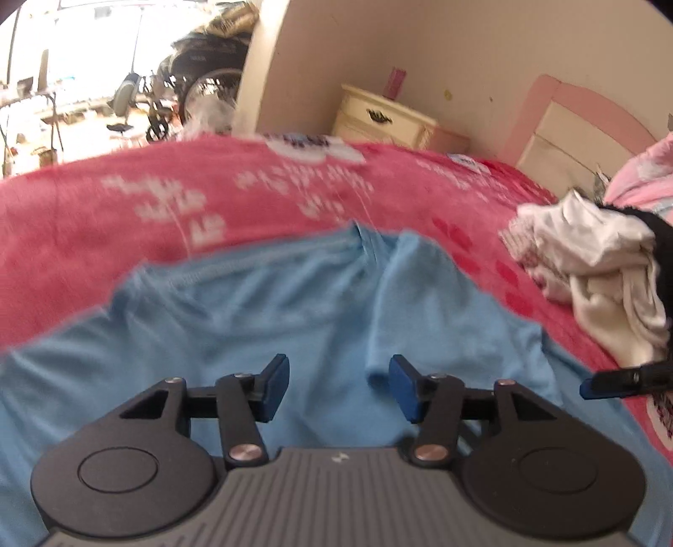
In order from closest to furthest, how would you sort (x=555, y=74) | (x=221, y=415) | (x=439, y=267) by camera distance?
(x=221, y=415), (x=439, y=267), (x=555, y=74)

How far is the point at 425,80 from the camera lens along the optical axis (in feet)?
4.57

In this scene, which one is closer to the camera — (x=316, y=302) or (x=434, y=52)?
(x=316, y=302)

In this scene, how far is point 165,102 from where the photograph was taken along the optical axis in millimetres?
1548

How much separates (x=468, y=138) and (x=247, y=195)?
1312 millimetres

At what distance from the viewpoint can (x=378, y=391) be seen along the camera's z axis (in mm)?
183

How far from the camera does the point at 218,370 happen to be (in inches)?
6.32

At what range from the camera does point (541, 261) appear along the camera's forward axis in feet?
1.29

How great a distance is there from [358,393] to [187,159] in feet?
1.14

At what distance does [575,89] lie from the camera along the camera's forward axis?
30.98 inches

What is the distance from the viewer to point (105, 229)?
0.706ft

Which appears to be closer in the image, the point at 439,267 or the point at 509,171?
the point at 439,267

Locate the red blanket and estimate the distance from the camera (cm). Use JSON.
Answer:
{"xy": [211, 203], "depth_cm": 28.9}

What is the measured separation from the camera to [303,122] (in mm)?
1468

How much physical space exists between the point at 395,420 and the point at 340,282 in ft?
0.39

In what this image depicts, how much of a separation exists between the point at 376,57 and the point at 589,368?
178.0cm

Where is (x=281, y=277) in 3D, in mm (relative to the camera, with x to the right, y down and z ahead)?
(-45, -4, 239)

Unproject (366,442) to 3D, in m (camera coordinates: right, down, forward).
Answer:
(0.015, 0.087, 0.154)
